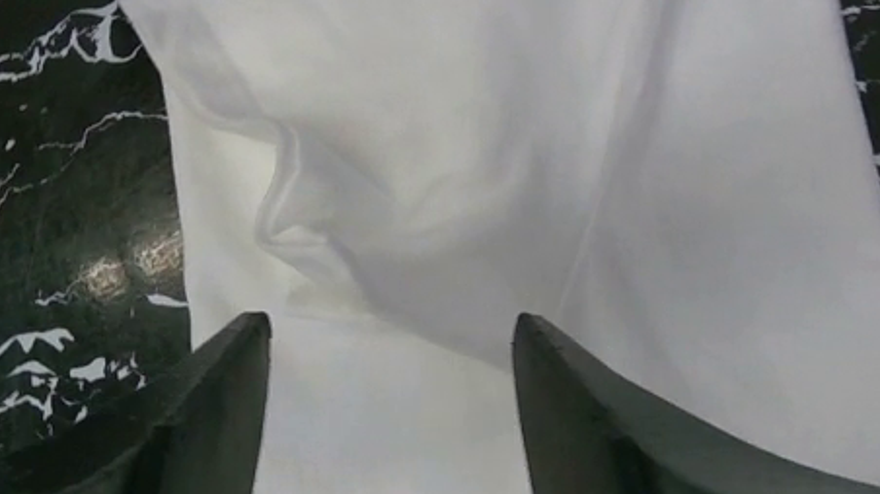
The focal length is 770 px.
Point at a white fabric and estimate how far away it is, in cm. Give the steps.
Pixel: (487, 22)
Opposite edges: (188, 249), (866, 135)
Span in pixels = sqrt((866 - 188)**2 + (249 - 135)**2) = 688 px
Physical span ~ 21.9 cm
Depth = focal length * physical span / span in pixels = 770 * 21.9 / 688 = 24.5 cm
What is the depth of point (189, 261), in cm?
26.0
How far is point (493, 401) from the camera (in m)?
0.240
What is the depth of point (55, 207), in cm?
28.3
